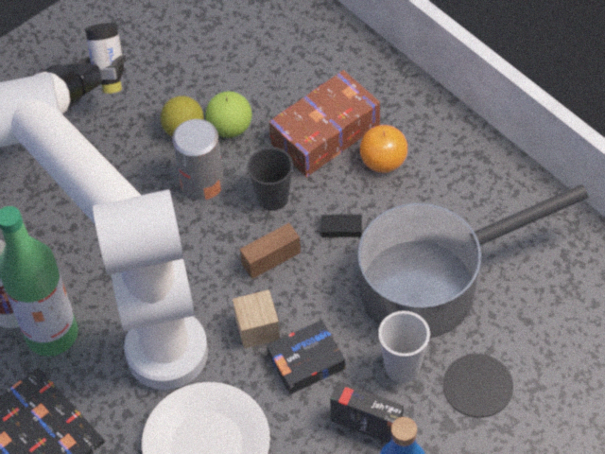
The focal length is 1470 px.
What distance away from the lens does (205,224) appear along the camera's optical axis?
2186 millimetres

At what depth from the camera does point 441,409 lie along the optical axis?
6.582 ft

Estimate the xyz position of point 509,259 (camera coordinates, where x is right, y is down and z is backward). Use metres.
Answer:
(0.302, 0.047, -2.133)

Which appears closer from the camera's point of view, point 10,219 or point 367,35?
point 10,219

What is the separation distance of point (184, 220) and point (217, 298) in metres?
0.146

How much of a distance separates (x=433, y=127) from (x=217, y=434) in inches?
23.86

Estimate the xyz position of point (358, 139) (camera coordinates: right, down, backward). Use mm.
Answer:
(87, -135, -2259)

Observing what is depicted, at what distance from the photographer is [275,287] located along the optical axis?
2122mm

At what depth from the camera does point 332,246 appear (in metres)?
2.157

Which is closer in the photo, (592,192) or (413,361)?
(413,361)

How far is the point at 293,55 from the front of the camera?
7.736ft

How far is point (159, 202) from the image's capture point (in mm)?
1762

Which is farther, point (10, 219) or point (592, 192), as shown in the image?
point (592, 192)

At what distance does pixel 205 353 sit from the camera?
6.697 ft

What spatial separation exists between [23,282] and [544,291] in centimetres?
73.5

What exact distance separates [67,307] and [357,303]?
41.1cm

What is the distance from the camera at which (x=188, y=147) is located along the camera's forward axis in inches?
83.21
